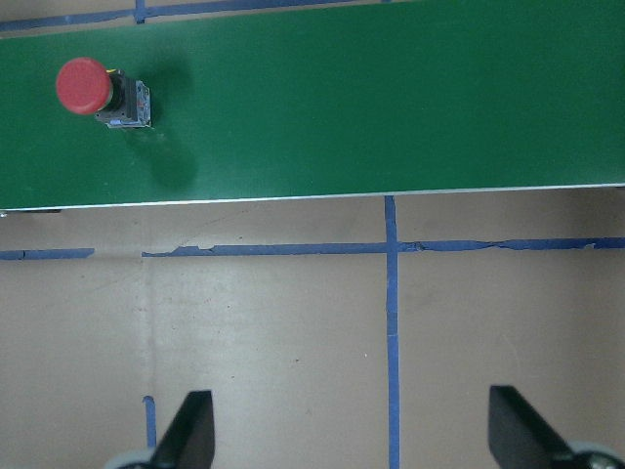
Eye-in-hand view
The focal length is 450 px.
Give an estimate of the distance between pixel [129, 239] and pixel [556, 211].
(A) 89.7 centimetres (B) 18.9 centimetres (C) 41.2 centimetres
(C) 41.2 centimetres
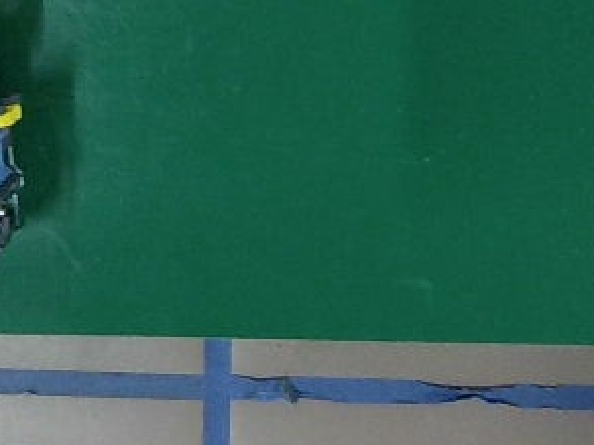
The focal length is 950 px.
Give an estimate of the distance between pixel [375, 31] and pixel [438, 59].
1.9 centimetres
